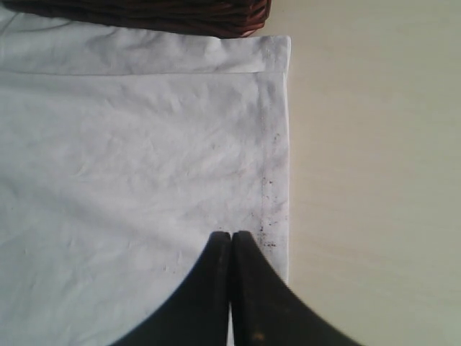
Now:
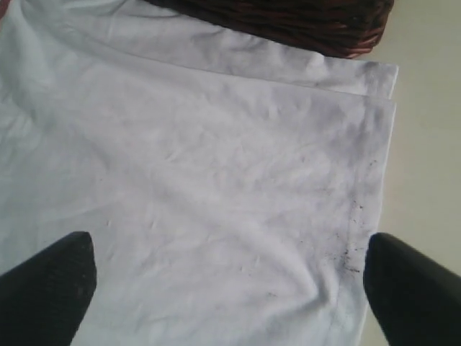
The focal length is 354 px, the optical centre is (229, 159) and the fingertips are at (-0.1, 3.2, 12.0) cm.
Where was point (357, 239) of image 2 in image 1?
[271, 214]
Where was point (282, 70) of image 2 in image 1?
[181, 60]
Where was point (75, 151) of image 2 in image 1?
out of view
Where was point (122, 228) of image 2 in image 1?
[40, 253]
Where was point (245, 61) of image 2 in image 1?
[143, 58]
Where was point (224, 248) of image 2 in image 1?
[145, 251]
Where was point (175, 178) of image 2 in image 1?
[87, 192]
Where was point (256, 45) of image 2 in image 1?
[152, 39]
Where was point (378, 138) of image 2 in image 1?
[276, 111]
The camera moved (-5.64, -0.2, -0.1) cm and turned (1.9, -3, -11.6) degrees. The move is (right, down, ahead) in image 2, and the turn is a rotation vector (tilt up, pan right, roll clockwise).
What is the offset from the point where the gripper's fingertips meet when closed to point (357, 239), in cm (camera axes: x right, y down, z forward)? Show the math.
In image 1: (271, 214)
Lens distortion: small
Without the rotation = (271, 214) rotated by (-1.9, 3, 11.6) degrees = (277, 236)
Shift in x = 277 − 357 = -80 px
Pixels from centre = 277 − 229 = 48 px
Depth = (focal length × move right − pixels from centre × move ahead) / shift = (354 × (-5.64) − 48 × (-0.1)) / (-80) = (-1996.56 − (-4.8)) / (-80) = -1991.76 / (-80) = 24.9 cm
Right of the camera = (x − centre x) × depth / focal length = (357 − 229) × 24.9 / 354 = 9.0 cm
Down from the camera = (y − centre y) × depth / focal length = (239 − 159) × 24.9 / 354 = 5.6 cm
Offset = (right, down, depth) − fingertips = (9.0, 5.6, 24.9) − (-0.1, 3.2, 12.0) = (9.1, 2.4, 12.9) cm
Is that point where the fingertips would close? no
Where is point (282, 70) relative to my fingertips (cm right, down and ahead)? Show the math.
In image 1: (181, 60)
Lens distortion: small
Without the rotation = (181, 60) rotated by (-1.9, 3, 11.6) degrees = (219, 67)
Shift in x = 219 − 282 = -63 px
Pixels from centre = 219 − 229 = -10 px
Depth = (focal length × move right − pixels from centre × move ahead) / shift = (354 × (-5.64) − (-10) × (-0.1)) / (-63) = (-1996.56 − 1) / (-63) = -1997.56 / (-63) = 31.7 cm
Right of the camera = (x − centre x) × depth / focal length = (282 − 229) × 31.7 / 354 = 4.7 cm
Down from the camera = (y − centre y) × depth / focal length = (70 − 159) × 31.7 / 354 = -8.0 cm
Offset = (right, down, depth) − fingertips = (4.7, -8.0, 31.7) − (-0.1, 3.2, 12.0) = (4.8, -11.2, 19.7) cm
Is that point where the fingertips would close? no
